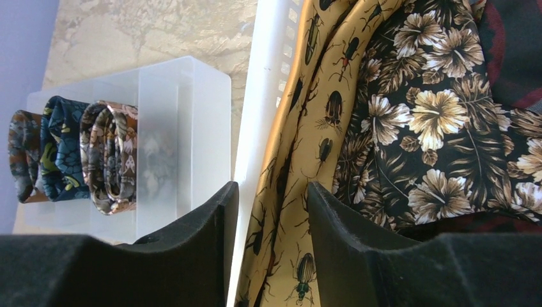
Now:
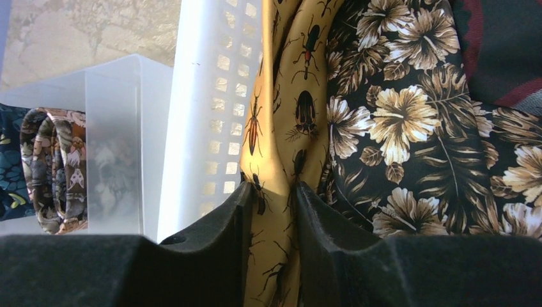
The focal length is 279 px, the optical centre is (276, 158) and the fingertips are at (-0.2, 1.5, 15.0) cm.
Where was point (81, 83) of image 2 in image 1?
[132, 81]
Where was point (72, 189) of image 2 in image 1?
[126, 173]
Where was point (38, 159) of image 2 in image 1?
[94, 146]
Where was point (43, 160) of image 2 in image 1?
[97, 148]
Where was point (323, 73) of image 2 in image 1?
[354, 79]
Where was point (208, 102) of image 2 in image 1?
[274, 101]
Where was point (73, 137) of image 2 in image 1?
[127, 127]
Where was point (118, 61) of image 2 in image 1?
[172, 62]
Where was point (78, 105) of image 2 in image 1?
[127, 100]
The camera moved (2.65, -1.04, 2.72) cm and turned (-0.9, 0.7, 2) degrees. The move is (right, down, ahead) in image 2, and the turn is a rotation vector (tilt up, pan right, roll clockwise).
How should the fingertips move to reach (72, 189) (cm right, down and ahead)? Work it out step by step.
In image 1: (126, 173)
Lens distortion: small
Without the rotation = (126, 173) rotated by (0.9, -0.7, -2) degrees = (122, 174)
Shift in x = 122 - 72 = 50 px
Pixels from centre = 122 - 276 = -154 px
Depth = (focal length × move right - pixels from centre × move ahead) / shift = (279 × 2.65 - (-154) × 2.72) / 50 = (739.35 - (-418.88)) / 50 = 1158.23 / 50 = 23.2 cm
Right of the camera ≈ -17.2 cm
Down from the camera ≈ 2.6 cm
From the fingertips = (right, down, depth) - fingertips = (-17.2, 2.6, 23.2) - (-0.2, 1.5, 15.0) = (-17.0, 1.1, 8.2) cm
If I closed now, would that point be between the fingertips? no
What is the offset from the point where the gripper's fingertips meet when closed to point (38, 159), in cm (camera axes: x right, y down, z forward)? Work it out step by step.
In image 1: (94, 146)
Lens distortion: small
Without the rotation = (94, 146) rotated by (0.9, -0.7, -2) degrees = (89, 148)
Shift in x = 89 - 38 = 51 px
Pixels from centre = 89 - 276 = -187 px
Depth = (focal length × move right - pixels from centre × move ahead) / shift = (279 × 2.65 - (-187) × 2.72) / 51 = (739.35 - (-508.64)) / 51 = 1247.99 / 51 = 24.5 cm
Right of the camera ≈ -21.2 cm
Down from the camera ≈ 0.1 cm
From the fingertips = (right, down, depth) - fingertips = (-21.2, 0.1, 24.5) - (-0.2, 1.5, 15.0) = (-21.0, -1.4, 9.5) cm
If I closed now, would that point be between the fingertips? no
